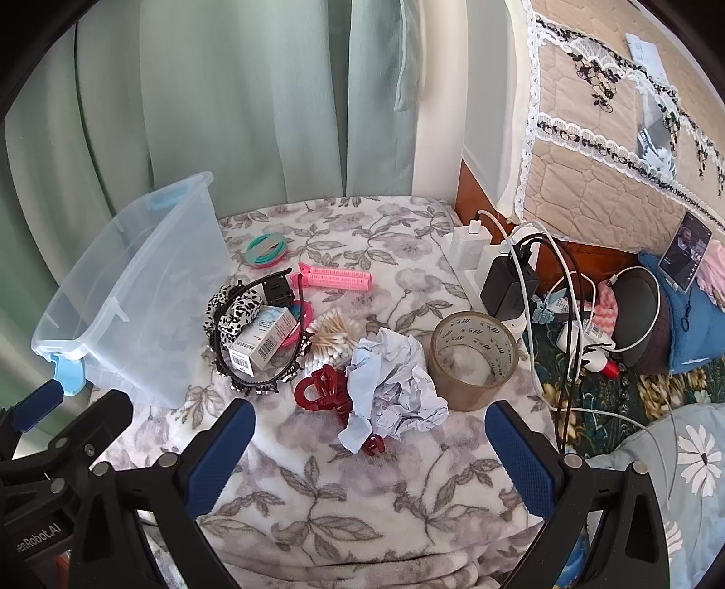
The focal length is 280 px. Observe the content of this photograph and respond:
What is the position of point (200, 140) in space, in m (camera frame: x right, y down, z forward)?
(-0.287, -0.305, 0.338)

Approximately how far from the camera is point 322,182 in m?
0.464

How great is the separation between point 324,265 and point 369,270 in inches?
2.66

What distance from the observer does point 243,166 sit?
41.5 cm

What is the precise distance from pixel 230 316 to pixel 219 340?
0.117 feet

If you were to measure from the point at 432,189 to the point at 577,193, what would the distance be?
0.303m

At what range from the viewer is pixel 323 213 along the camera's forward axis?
492mm

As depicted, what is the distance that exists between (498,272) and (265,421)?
0.902 feet

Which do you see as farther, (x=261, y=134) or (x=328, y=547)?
(x=261, y=134)

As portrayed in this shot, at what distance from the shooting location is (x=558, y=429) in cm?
27.9

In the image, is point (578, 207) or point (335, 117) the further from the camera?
point (335, 117)

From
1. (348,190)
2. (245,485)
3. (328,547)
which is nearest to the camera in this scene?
(328,547)

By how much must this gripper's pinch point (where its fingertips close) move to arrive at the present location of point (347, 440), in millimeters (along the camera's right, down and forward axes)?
(-17, 58, 73)

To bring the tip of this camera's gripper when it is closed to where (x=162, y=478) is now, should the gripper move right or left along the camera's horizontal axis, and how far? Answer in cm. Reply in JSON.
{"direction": "left", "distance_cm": 5.8}

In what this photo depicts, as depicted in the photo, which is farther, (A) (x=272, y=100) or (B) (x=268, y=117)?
(B) (x=268, y=117)

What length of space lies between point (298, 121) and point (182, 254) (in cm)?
27.3

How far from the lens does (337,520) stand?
0.189 metres

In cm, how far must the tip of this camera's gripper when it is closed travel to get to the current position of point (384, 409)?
7.5

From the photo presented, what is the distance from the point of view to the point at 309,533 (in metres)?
0.181

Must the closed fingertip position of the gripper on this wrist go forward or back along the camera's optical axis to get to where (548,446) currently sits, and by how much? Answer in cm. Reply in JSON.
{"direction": "back", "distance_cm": 6.2}

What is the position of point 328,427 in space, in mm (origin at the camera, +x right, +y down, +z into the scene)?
(-37, 103, 248)

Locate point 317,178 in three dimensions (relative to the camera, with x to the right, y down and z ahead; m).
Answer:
(-0.092, -0.254, 0.455)

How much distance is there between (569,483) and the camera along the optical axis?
0.051 m

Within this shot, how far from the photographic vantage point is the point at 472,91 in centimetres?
29.3

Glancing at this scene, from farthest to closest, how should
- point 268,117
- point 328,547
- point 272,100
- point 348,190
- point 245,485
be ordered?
point 348,190, point 268,117, point 272,100, point 245,485, point 328,547

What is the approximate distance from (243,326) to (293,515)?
210 mm

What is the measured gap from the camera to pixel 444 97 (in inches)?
13.89
